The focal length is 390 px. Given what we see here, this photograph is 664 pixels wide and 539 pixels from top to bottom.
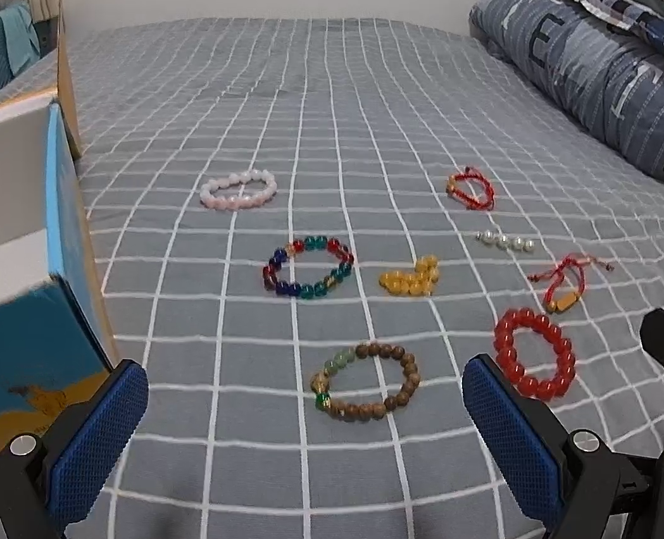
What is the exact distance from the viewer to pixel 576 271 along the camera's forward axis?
32.2cm

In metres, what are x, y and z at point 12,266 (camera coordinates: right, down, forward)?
(-0.282, -0.001, 0.260)

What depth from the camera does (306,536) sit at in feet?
0.501

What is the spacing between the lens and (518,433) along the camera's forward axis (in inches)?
3.07

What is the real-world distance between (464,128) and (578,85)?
381 mm

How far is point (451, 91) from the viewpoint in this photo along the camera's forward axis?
2.509ft

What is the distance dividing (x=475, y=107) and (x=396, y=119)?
234 millimetres

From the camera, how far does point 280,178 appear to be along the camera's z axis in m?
0.399

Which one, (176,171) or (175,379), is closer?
(175,379)

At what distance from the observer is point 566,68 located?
0.692 m

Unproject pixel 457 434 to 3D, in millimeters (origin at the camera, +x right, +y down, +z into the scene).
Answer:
(72, 93, 199)

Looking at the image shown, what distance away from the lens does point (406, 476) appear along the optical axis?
7.07 inches

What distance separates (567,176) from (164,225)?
1.715ft

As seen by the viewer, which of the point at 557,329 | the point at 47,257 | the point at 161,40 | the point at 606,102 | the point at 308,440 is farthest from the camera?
the point at 161,40

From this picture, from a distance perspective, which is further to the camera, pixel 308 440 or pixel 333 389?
pixel 333 389

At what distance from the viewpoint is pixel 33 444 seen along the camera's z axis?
0.194ft

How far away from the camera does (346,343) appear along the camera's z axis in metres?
0.247

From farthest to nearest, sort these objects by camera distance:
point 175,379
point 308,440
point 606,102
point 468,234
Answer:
point 606,102 > point 468,234 > point 175,379 > point 308,440

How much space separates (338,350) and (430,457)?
8.9cm

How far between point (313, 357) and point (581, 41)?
0.902 meters

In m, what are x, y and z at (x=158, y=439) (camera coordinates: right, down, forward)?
(-0.093, 0.094, 0.183)

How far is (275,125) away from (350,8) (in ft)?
2.708

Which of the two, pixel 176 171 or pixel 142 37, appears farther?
pixel 142 37
